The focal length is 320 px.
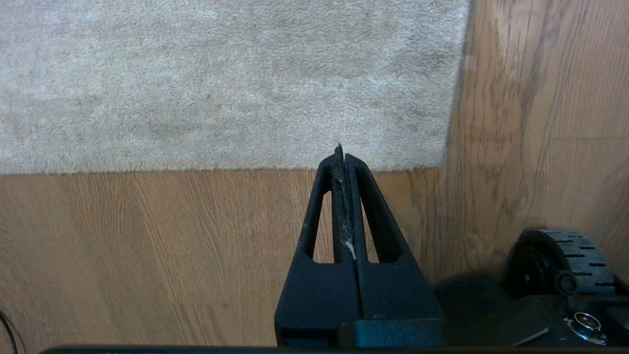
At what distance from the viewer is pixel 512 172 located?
48.1cm

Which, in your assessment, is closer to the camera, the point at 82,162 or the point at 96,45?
the point at 96,45

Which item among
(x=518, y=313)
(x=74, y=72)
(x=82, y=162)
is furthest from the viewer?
(x=82, y=162)

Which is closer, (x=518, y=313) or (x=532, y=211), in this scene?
(x=518, y=313)

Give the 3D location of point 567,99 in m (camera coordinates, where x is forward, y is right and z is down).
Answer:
(0.432, 0.349, -0.116)

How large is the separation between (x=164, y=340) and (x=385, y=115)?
0.643 metres

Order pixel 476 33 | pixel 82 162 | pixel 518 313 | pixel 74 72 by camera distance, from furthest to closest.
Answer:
pixel 82 162, pixel 74 72, pixel 476 33, pixel 518 313

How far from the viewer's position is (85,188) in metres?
0.531

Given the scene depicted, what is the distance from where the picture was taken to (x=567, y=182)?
1.585ft

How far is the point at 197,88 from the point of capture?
1.436 feet

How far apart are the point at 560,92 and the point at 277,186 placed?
42.4 cm

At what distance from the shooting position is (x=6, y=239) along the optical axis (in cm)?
59.2

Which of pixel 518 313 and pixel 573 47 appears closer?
pixel 518 313

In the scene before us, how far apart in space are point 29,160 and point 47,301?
1.075ft

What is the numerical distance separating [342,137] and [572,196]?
0.377m

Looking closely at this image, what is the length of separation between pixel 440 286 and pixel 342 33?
0.453 m

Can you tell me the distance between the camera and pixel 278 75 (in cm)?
42.6

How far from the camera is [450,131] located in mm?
459

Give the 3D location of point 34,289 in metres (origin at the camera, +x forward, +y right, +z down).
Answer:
(0.641, -0.573, 0.217)

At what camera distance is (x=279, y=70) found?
1.388 ft

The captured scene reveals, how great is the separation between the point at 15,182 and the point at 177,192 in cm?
28.6

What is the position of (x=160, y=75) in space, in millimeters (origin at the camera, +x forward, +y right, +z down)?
(433, -213, -148)

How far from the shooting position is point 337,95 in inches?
16.96
